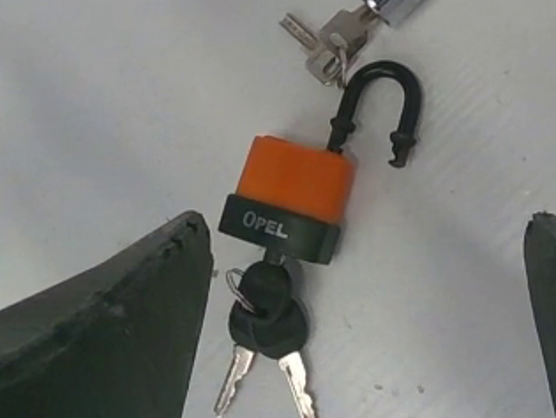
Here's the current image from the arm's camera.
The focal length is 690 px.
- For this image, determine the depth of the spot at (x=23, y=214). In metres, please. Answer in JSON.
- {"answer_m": 0.366}
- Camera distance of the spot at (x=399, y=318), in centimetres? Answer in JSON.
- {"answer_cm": 26.0}
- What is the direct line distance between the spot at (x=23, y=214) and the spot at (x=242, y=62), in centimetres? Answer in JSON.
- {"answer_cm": 14.3}
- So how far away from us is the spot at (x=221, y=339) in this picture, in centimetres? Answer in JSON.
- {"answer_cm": 30.1}
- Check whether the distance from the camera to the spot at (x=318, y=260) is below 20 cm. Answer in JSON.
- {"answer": false}
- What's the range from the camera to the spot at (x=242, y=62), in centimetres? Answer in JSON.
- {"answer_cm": 30.5}
